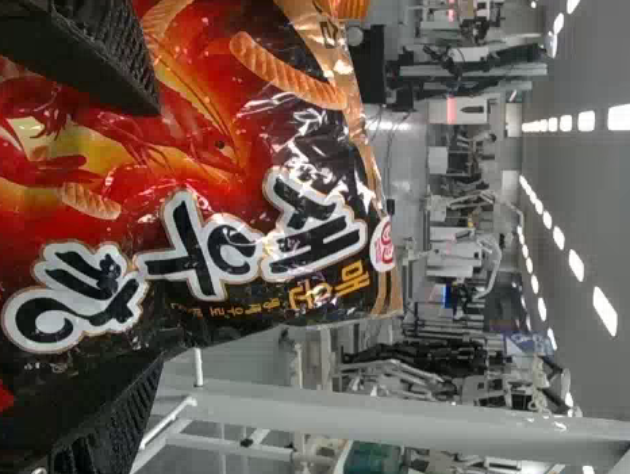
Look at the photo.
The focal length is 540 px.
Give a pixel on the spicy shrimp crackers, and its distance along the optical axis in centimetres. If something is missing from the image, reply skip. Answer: (218, 138), 19.0 cm
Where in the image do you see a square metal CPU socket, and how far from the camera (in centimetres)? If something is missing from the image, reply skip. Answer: skip
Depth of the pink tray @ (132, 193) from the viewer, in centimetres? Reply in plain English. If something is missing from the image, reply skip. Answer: skip
